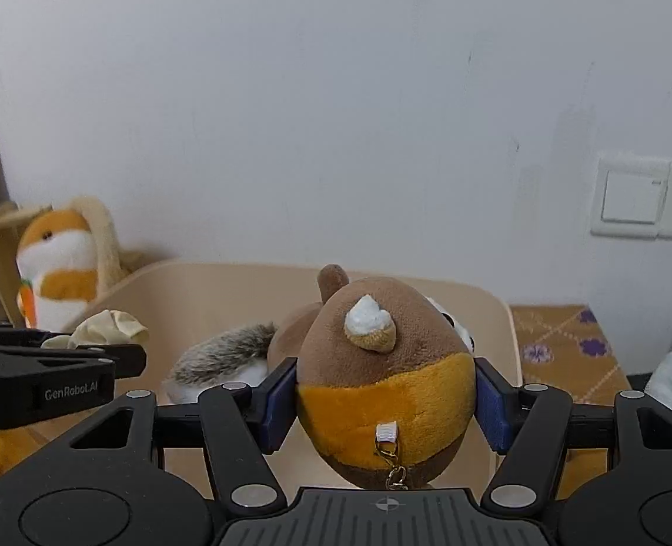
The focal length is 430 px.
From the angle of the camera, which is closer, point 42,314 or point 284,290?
point 284,290

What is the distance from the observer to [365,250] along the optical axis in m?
0.471

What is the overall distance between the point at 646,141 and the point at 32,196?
78.5 centimetres

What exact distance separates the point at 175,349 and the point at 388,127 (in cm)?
28.2

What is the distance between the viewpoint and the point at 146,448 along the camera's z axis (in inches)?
2.72

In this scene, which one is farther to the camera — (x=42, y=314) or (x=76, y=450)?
(x=42, y=314)

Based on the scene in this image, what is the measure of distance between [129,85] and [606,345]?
58.8 centimetres

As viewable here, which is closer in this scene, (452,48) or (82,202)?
(452,48)

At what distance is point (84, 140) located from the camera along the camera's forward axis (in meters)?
0.470

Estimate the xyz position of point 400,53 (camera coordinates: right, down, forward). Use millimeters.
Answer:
(56, -205, 371)

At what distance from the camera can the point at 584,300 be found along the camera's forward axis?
44.9cm

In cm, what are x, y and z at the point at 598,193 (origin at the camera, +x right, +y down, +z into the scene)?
(26.8, -8.3, 39.0)

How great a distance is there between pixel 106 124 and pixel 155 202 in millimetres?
117

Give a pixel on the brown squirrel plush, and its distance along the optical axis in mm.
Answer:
[387, 383], 104 mm

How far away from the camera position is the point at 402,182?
16.93 inches

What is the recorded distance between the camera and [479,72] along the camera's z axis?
1.197ft

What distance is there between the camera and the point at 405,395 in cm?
10.3

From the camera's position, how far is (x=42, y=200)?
524 millimetres
